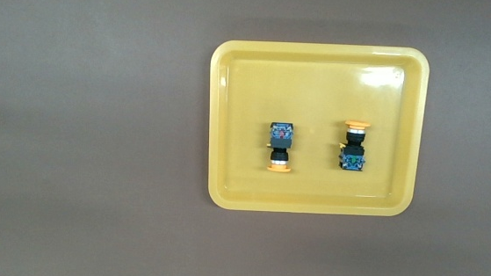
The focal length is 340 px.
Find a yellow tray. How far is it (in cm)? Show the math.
Position in the image: (227, 119)
Endpoints: (209, 124), (420, 132)
Apparent span = sqrt((420 - 209)**2 + (132 - 124)**2) = 211 px
Actual span ~ 33.3 cm
Distance = focal length * actual span / apparent span = 340 * 33.3 / 211 = 53.7 cm
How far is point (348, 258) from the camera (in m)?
0.60
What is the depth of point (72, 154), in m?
0.57
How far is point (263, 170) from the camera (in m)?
0.58
